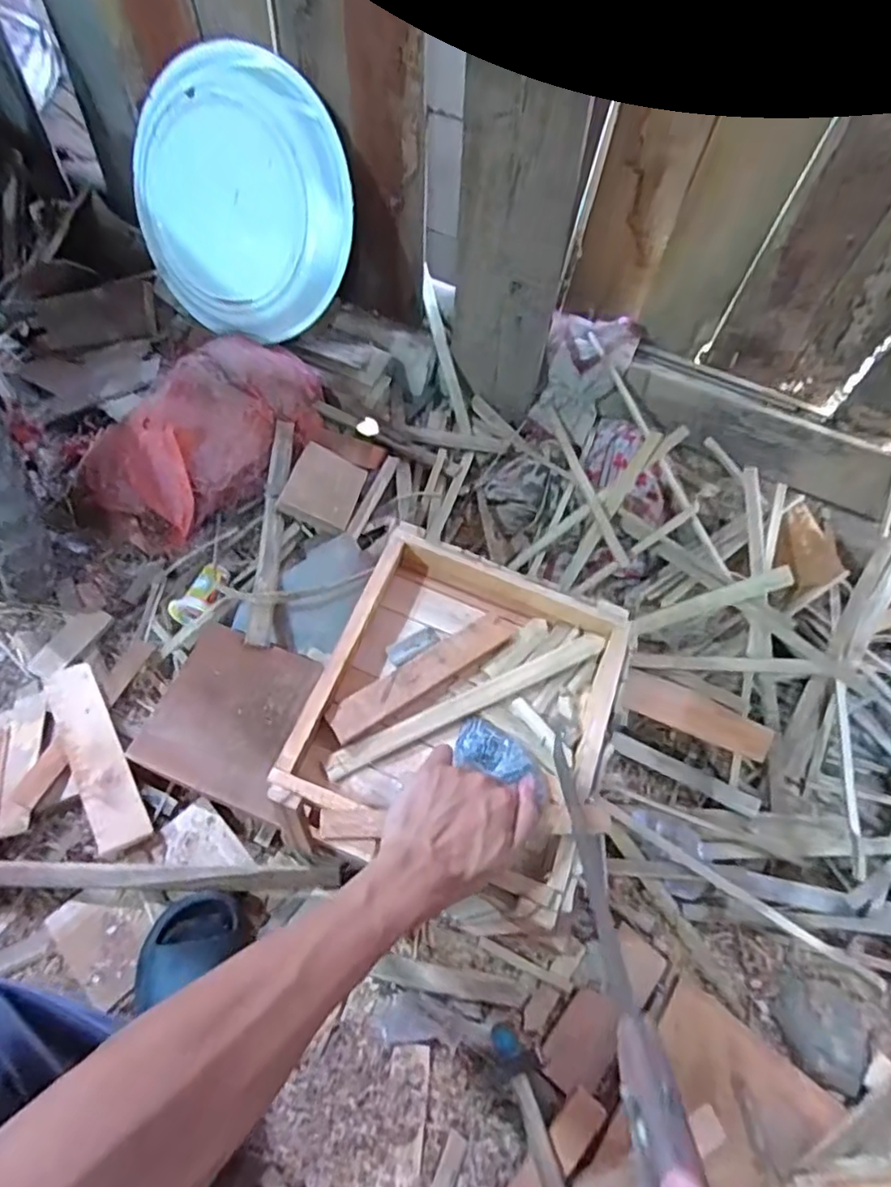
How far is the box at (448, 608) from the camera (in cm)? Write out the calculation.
Endpoints: (627, 622), (473, 932)
Physical size ~ 29.0 cm
Apparent size = sqrt((627 - 473)**2 + (932 - 622)**2) = 346 px
Focal length ~ 620 px
Distance = focal length * physical size / apparent size = 620 * 29.0 / 346 = 52.0 cm
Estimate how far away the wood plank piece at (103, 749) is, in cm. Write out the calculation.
Endpoints: (65, 668), (129, 850)
Physical size ~ 23.2 cm
Apparent size = sqrt((129 - 65)**2 + (850 - 668)**2) = 193 px
Distance = focal length * physical size / apparent size = 620 * 23.2 / 193 = 74.5 cm
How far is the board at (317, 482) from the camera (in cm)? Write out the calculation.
Endpoints: (340, 456), (306, 524)
Physical size ~ 11.4 cm
Apparent size = sqrt((340 - 306)**2 + (524 - 456)**2) = 76 px
Distance = focal length * physical size / apparent size = 620 * 11.4 / 76 = 93.0 cm
